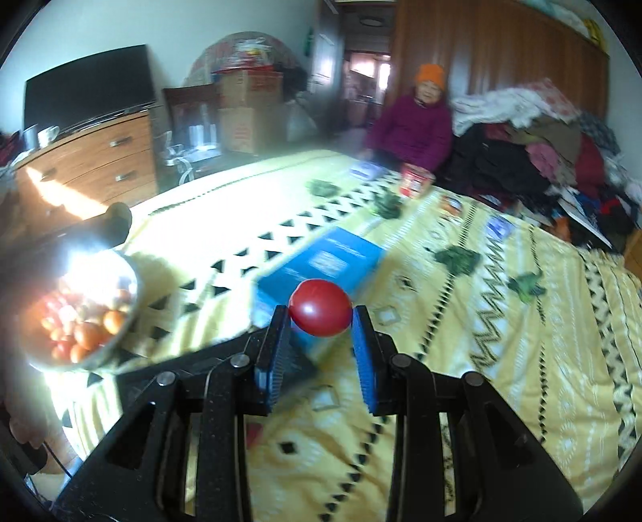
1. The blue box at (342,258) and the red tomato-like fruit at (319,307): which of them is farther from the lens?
blue box
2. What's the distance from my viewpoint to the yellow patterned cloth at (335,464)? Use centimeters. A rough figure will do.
21
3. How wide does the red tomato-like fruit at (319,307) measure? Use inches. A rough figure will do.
1
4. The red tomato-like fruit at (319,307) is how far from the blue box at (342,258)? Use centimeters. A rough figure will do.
20
